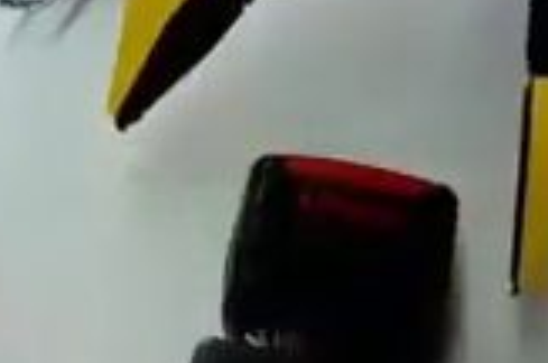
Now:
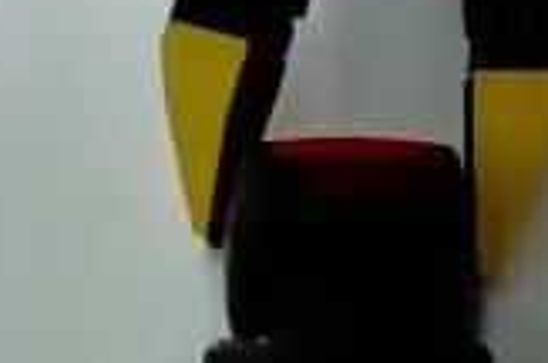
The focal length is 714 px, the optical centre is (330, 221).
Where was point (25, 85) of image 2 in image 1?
out of view
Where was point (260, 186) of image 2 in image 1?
moved
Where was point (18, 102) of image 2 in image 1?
out of view
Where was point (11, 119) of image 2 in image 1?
out of view
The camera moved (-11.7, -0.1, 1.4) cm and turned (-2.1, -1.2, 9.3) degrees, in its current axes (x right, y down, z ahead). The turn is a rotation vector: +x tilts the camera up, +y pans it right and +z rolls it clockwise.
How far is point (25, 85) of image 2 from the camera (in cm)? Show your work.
Same point in image 1: out of view, so can't triangulate
Estimated depth ≈ 20.5 cm
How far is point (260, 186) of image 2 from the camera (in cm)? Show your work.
Same point in image 1: it moved, so can't triangulate
Estimated depth ≈ 14.1 cm
